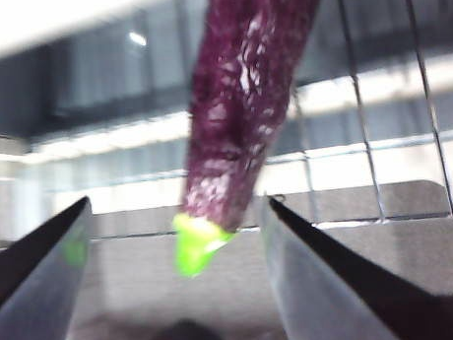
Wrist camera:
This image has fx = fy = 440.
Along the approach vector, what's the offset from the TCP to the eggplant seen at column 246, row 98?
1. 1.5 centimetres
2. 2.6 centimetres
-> 2. 2.6 centimetres
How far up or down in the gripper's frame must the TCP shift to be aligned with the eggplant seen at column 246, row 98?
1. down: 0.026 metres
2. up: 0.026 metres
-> 2. up: 0.026 metres
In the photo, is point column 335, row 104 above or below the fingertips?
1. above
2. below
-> 1. above
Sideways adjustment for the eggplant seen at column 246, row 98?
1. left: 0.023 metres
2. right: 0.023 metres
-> 2. right: 0.023 metres
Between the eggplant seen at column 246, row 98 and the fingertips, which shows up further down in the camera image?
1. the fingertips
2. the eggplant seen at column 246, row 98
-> 1. the fingertips
